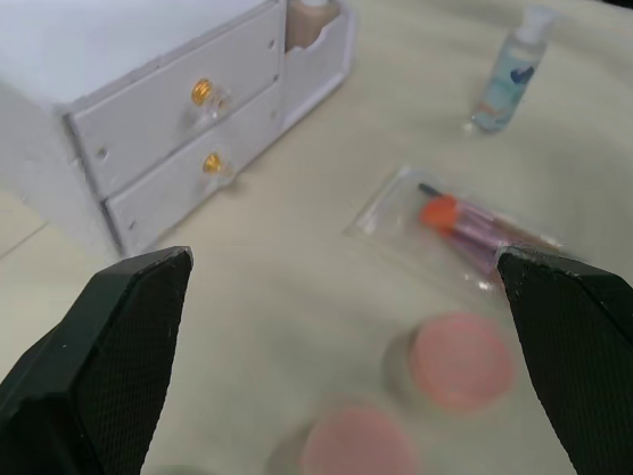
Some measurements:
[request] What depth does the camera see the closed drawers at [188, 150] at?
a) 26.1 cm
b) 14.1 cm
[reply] a)
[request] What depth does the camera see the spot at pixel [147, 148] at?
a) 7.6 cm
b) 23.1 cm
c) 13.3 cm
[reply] b)
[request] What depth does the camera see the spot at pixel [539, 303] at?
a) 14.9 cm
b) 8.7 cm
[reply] b)
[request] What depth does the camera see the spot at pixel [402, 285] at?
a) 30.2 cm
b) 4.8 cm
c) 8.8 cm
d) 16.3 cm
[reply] a)
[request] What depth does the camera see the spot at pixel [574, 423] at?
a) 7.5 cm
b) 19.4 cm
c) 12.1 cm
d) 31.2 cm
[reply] a)
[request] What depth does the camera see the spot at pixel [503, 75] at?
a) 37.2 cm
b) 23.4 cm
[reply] a)
